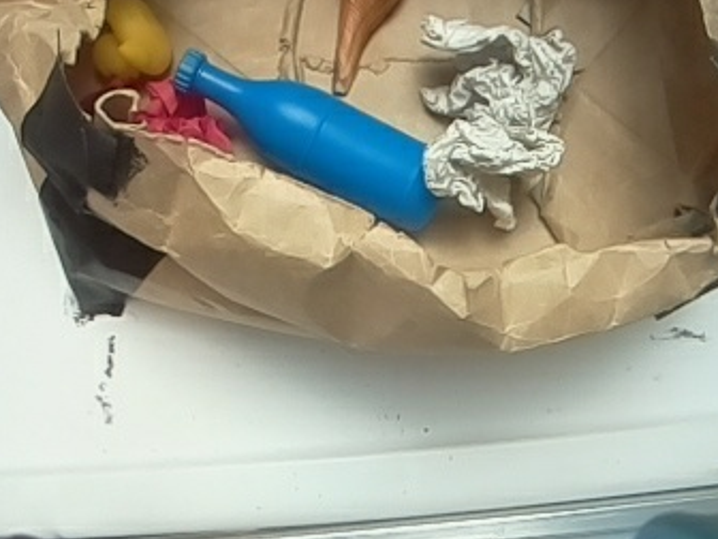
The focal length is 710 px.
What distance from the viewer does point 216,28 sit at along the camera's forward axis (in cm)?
31.3

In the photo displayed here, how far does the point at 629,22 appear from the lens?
303 millimetres

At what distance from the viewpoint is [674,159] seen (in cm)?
28.9

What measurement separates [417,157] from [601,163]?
0.085m

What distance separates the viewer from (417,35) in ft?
1.032

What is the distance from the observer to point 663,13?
0.291 metres

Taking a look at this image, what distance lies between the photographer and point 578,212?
297mm

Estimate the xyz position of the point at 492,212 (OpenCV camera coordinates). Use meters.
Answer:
(0.052, -0.022, 0.281)

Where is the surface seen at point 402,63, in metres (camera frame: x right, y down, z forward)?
(0.019, -0.089, 0.311)

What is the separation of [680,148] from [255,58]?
18.1 centimetres

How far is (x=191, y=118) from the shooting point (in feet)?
0.915

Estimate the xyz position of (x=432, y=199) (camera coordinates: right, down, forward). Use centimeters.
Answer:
(2.8, -2.6, 27.3)

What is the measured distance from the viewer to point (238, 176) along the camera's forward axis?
200 mm

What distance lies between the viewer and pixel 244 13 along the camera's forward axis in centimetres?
31.5
